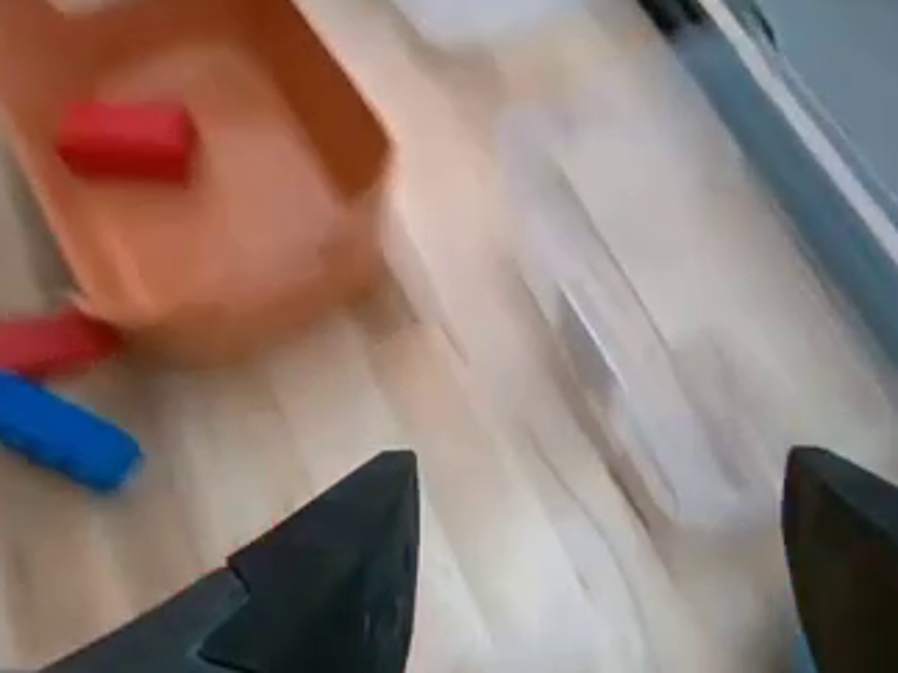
### If the gripper slid straight sideways into the blue block at pixel (x=34, y=421), which side of the blue block at pixel (x=34, y=421), as the camera sees it, would not take the hit, left or right?
Left.

### In top-left-origin pixel coordinates, is the y of the red block at pixel (x=120, y=140) minus the y of the blue block at pixel (x=34, y=421) negative or positive?
Negative.

### Which way does the blue block at pixel (x=34, y=421) travel if it's shoved inward, toward the photo's middle, right or left?
Right.

### Would a small leftward shift of the gripper, as seen by the wrist camera, take it away from or toward the red block at pixel (x=120, y=140)?
Toward.

### Shifting the gripper to the camera's right: is that moving closer to the red block at pixel (x=120, y=140)?
No.

